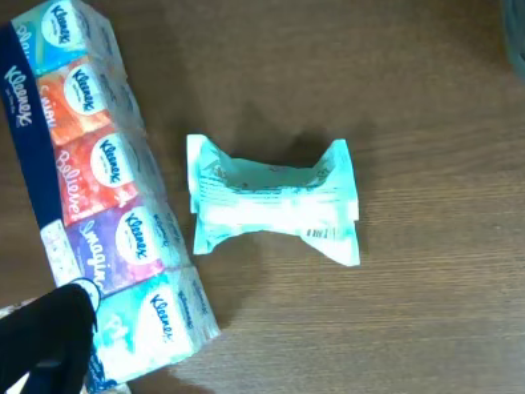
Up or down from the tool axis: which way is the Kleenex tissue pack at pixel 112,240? Down.
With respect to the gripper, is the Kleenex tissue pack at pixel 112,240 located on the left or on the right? left
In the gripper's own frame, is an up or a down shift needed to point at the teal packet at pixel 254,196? Down.
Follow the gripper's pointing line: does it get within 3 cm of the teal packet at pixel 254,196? No.
